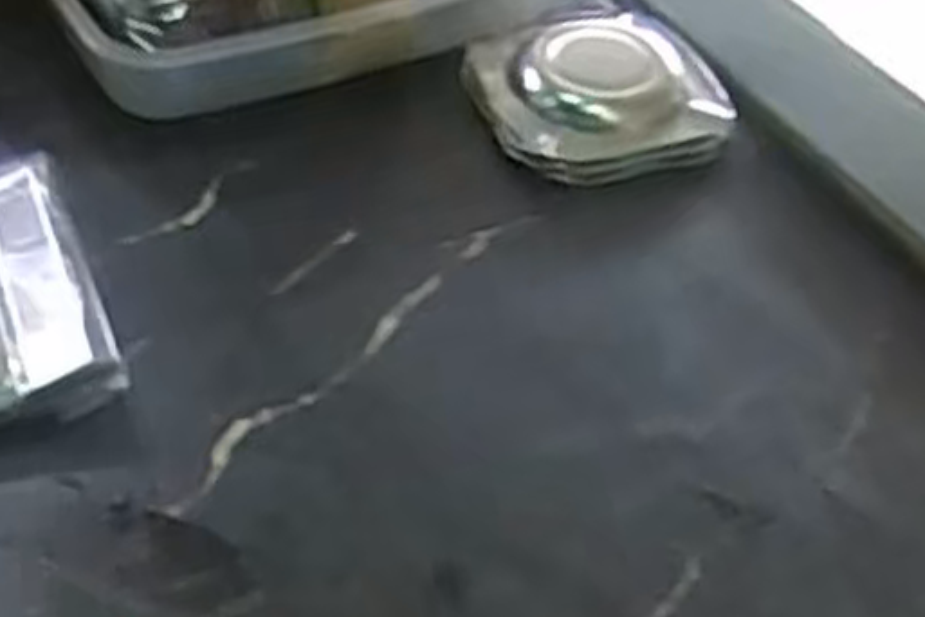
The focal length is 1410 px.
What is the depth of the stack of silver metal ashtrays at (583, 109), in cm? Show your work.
Edge pixels: (483, 118), (713, 70)
Physical span ≈ 11.3 cm
Span in pixels = √((713 - 483)² + (118 - 70)²) = 235 px
Distance = focal length × physical span / span in pixels = 1410 × 11.3 / 235 = 67.8 cm
